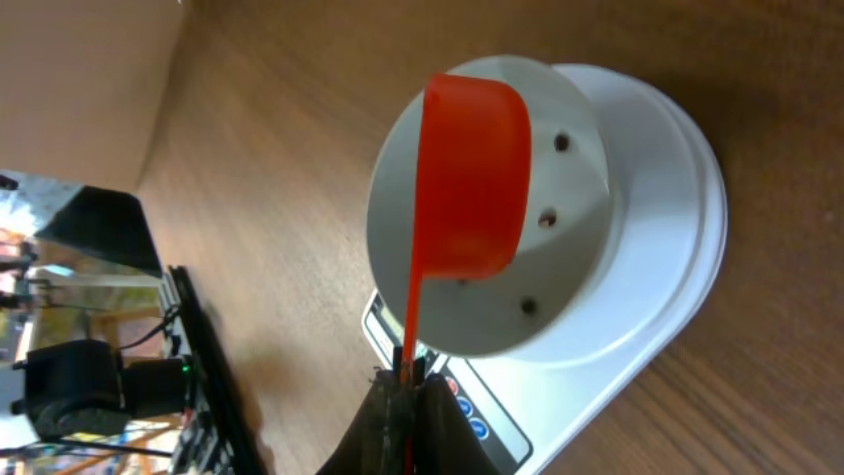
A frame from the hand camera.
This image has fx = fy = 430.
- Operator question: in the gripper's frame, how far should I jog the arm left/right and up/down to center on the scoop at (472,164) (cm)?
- The gripper should go 1.3 centimetres to the right and 4.5 centimetres up.
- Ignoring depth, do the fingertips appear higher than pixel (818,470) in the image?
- Yes.
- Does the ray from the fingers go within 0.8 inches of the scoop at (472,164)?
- No
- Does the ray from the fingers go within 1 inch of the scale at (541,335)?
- No
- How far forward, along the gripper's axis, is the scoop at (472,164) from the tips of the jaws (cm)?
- Estimated 2.5 centimetres.
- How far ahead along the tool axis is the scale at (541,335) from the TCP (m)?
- Close to 0.044 metres.
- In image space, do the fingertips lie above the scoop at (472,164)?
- No.
